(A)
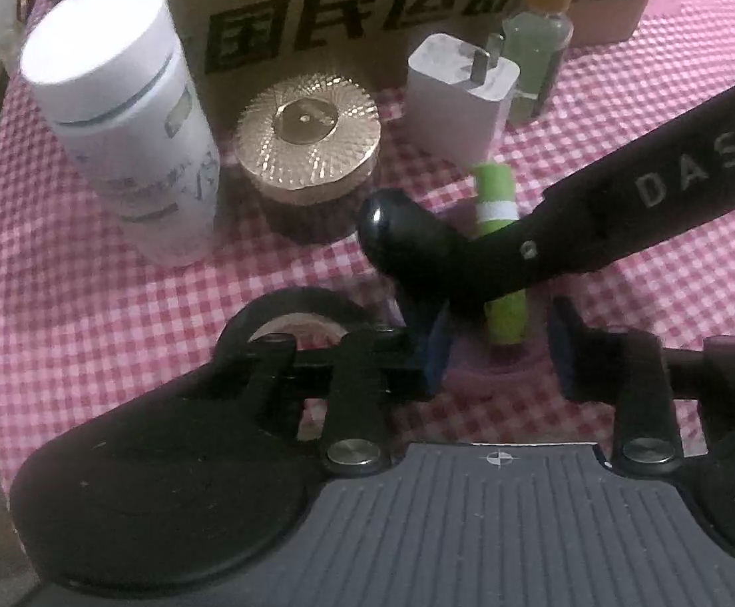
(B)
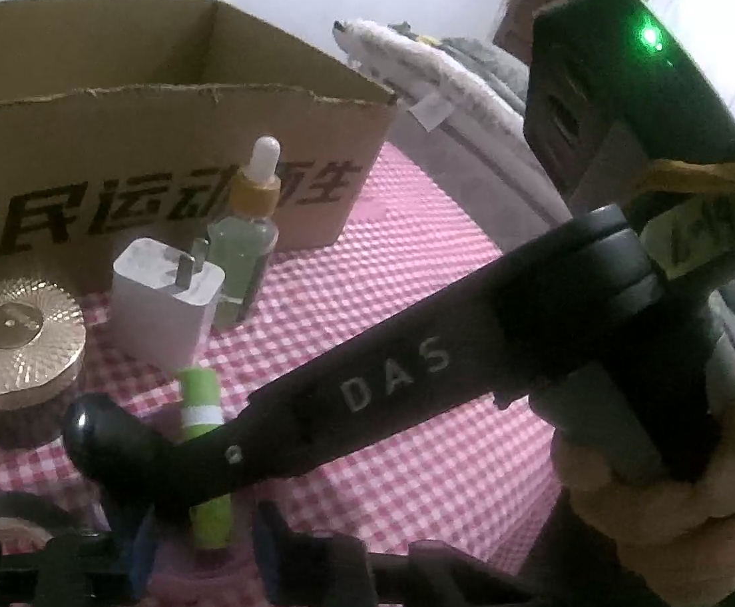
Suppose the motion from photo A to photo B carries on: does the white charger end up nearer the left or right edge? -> left
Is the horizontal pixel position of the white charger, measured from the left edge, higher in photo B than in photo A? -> no
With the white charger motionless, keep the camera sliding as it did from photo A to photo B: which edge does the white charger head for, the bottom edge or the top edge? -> the bottom edge
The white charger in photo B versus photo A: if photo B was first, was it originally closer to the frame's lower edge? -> yes
